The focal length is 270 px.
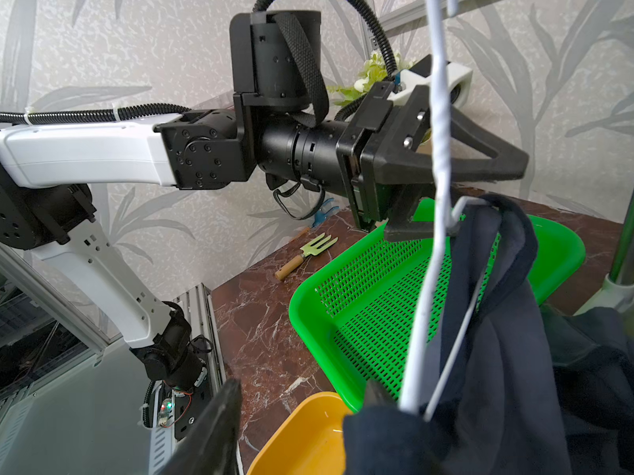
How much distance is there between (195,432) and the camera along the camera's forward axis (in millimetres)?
65

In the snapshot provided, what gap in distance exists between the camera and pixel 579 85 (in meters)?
0.462

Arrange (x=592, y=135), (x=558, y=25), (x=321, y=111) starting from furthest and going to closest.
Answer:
(x=592, y=135)
(x=558, y=25)
(x=321, y=111)

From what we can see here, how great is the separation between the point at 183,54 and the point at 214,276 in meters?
0.537

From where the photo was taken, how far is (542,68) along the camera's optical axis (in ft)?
1.609

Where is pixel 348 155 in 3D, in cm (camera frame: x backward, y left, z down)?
(-17.9, -2.0, -5.1)

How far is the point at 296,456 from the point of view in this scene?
33.6 cm

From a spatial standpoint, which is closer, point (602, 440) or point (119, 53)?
point (602, 440)

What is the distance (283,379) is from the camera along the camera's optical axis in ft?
1.482

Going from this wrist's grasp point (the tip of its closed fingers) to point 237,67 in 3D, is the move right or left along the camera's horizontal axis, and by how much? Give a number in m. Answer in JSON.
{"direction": "left", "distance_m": 0.058}

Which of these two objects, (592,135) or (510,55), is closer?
(592,135)

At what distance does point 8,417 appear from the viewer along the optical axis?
1.975ft

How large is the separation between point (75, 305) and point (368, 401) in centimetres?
86.1

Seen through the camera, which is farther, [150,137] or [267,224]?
[267,224]

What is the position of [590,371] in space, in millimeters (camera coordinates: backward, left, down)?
(-275, -265, 121)

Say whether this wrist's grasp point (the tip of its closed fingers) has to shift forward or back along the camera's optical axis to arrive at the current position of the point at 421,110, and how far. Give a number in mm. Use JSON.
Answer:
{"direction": "forward", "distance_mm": 81}

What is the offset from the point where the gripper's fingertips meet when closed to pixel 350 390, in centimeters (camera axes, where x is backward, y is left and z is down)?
(-21.3, -4.2, 11.3)

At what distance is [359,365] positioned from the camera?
0.426 m

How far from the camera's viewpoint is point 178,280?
0.751m

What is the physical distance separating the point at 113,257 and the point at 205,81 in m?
0.454

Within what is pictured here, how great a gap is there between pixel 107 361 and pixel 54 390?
140 millimetres

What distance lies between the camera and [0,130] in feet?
0.760

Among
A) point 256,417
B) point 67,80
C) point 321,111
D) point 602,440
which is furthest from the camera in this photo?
point 67,80

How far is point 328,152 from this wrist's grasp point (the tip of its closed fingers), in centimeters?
16.3

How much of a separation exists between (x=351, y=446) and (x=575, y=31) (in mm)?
636

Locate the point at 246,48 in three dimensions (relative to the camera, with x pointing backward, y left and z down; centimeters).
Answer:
(-20.0, 5.4, -13.4)

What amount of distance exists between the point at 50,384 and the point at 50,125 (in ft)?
2.476
